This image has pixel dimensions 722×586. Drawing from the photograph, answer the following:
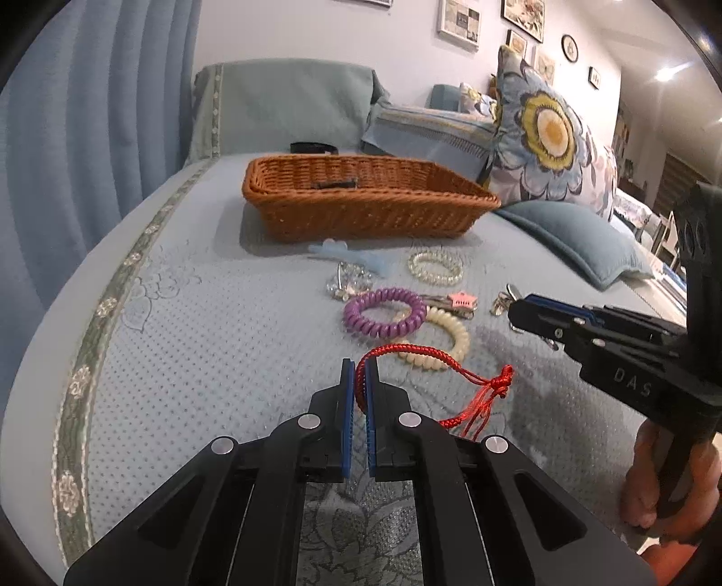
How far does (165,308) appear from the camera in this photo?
0.181m

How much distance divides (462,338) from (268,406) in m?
0.129

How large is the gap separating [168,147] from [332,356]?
1.076m

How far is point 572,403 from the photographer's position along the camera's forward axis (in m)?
0.147

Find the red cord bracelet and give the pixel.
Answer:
[407, 349]

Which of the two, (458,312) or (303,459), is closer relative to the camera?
(303,459)

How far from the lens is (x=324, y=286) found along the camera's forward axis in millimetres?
221

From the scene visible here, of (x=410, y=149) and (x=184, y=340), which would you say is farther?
(x=410, y=149)

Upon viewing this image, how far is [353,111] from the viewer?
3.321 feet

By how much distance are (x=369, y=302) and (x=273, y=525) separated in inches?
6.66

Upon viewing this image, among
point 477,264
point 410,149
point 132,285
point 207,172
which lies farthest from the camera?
point 410,149

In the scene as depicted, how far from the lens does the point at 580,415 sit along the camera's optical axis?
138 mm

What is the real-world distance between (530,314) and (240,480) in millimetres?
166

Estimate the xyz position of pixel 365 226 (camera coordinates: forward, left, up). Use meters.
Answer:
(0.278, -0.005, 0.073)

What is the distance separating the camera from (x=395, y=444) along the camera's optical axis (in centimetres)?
7.1

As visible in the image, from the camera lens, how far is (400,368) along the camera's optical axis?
0.165 meters

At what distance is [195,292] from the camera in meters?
0.199

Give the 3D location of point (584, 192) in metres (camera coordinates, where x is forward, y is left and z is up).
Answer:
(0.480, -0.550, 0.261)
